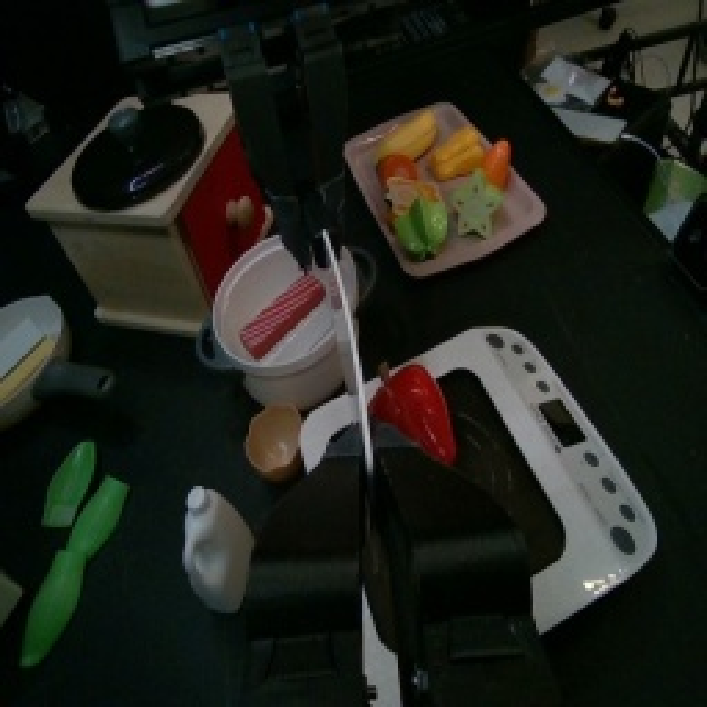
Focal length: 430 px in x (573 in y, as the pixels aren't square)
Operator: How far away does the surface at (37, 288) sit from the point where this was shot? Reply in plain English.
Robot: Somewhere near 457 millimetres.
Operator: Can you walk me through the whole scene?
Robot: A dark table is covered with play kitchen items, including a white pot holding a red-and-white striped piece, a toy cooktop with a red pepper on it, and a pinkish tray of colorful toy produce. A black gripper reaches in from the bottom with a thin, pale, flat object running up from it, and another dark gripper comes down from the top over the pot. Green toy pieces, a small white jug and part of a pan sit on the left, with some clutter in the background.
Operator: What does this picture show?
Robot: It shows robot grippers working above a dark table set with toy food and play cookware.
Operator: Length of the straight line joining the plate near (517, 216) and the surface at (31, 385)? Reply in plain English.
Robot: The distance is about 417 millimetres.
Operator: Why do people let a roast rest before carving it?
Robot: Resting helps the meat hold on to its juices when it's cut.
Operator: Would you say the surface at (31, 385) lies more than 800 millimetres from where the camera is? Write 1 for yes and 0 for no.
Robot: 0
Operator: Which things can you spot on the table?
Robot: I can see a white pot, a toy cooktop, a red pepper, a tray of toy produce, an eggshell half, a small white jug, green toy pieces, part of a pan and a wooden box with a black lid on top.
